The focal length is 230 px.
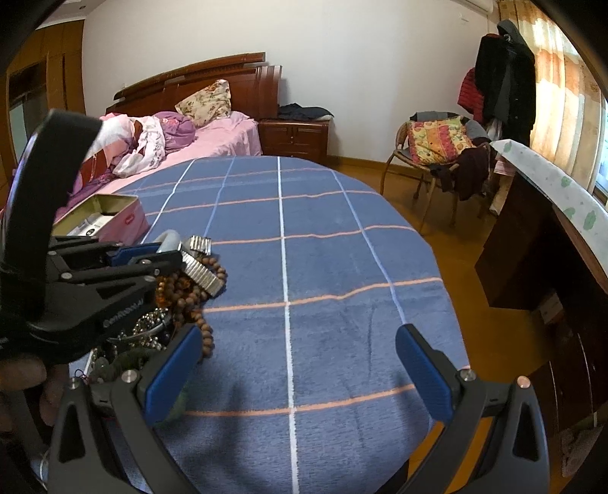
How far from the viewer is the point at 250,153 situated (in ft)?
4.810

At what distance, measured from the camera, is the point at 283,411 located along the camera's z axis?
120 millimetres

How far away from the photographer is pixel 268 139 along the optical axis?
1.591 m

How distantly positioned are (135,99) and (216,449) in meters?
2.722

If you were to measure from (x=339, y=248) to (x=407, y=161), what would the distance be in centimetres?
119.0

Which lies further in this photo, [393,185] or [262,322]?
[393,185]

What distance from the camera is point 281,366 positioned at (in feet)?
0.479

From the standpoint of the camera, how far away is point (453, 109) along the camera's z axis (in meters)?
1.438

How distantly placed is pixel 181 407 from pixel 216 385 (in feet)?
0.100

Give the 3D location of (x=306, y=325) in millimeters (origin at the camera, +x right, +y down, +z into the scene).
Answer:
(8, 50, 171)

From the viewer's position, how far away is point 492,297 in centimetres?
85.5

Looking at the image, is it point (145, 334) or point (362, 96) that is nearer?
point (145, 334)

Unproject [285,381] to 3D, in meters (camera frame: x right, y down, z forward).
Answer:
(-0.007, 0.079, 0.137)

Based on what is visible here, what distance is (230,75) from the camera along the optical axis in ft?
4.580

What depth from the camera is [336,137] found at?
1.865 metres

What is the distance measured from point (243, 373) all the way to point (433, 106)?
7.691 feet

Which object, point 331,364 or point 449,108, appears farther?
point 449,108

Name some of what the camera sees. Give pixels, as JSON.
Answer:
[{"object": "bangle", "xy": [170, 240]}]
